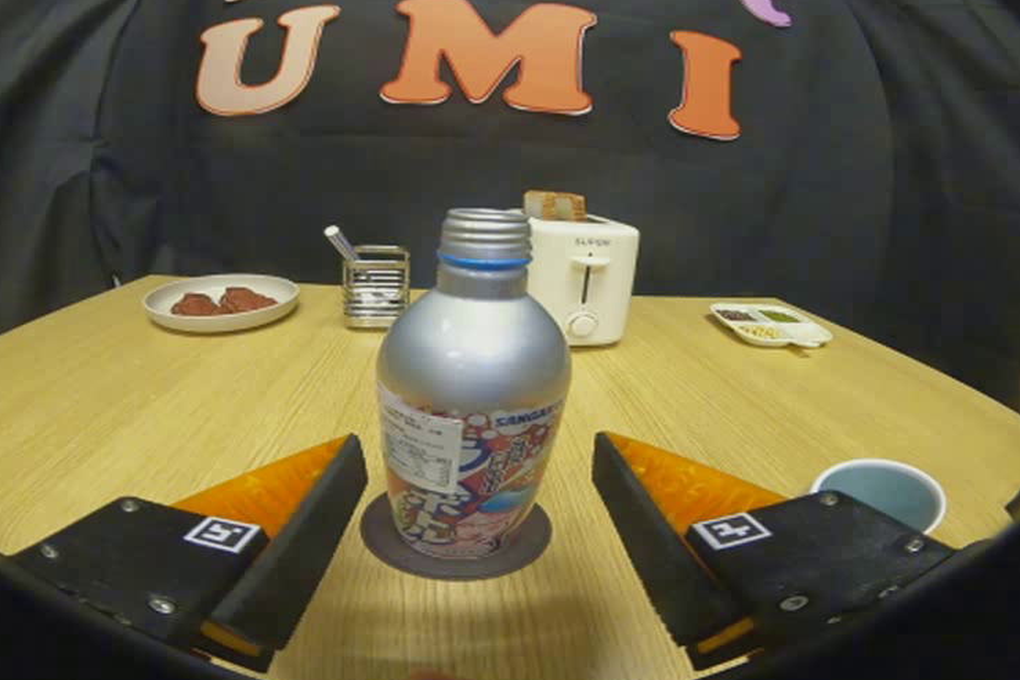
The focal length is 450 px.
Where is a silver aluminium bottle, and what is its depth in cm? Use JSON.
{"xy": [471, 380], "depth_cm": 13.3}
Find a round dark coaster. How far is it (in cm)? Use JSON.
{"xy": [459, 568], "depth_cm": 16.8}
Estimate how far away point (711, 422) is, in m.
0.315
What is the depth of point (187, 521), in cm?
7.1
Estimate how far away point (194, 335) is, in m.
0.443
